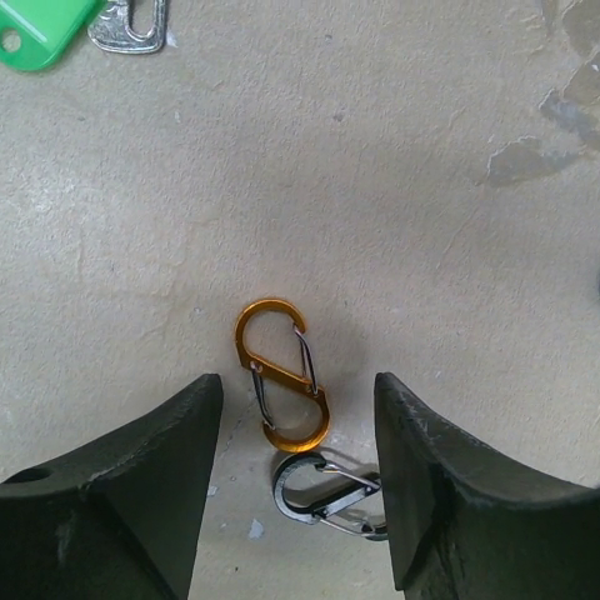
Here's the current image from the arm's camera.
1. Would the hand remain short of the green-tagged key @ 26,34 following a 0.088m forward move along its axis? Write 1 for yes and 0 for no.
0
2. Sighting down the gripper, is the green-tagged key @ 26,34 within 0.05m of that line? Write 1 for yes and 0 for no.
0
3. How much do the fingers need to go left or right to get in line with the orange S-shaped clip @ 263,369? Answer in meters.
0.011 left
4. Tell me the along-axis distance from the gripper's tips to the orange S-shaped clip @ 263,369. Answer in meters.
0.006
